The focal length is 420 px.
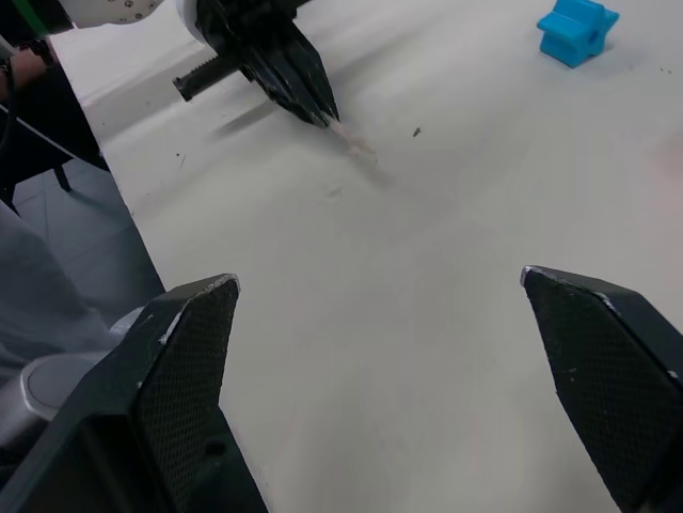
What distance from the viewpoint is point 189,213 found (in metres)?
0.247

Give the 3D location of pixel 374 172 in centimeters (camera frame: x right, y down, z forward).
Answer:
(1.8, -4.4, 23.1)

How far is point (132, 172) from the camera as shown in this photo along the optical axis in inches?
11.08

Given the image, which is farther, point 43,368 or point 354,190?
point 43,368

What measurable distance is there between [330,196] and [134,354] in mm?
173

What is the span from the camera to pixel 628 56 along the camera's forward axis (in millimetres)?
248

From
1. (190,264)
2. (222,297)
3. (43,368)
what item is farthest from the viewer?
(43,368)

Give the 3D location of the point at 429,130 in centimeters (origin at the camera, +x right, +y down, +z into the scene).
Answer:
(5.2, -7.1, 24.2)

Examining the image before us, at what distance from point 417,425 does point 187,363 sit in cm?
10.3

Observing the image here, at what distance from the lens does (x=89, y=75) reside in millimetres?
388

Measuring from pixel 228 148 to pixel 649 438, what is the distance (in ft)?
0.865

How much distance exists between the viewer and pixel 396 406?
154 millimetres

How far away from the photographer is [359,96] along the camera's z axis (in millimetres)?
278

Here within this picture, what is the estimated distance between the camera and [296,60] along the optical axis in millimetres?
239

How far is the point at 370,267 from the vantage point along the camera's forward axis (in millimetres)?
194

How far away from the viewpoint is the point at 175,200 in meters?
0.257

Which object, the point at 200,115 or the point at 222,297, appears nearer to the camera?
the point at 222,297

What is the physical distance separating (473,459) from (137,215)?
224mm

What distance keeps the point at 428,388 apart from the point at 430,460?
25 millimetres

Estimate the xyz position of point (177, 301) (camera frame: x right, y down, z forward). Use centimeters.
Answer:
(-2.9, 0.9, 7.5)

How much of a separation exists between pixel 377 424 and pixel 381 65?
0.242 meters

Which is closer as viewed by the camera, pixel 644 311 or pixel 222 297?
pixel 644 311

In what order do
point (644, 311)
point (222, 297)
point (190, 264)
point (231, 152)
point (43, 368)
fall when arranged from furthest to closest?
1. point (43, 368)
2. point (231, 152)
3. point (190, 264)
4. point (222, 297)
5. point (644, 311)
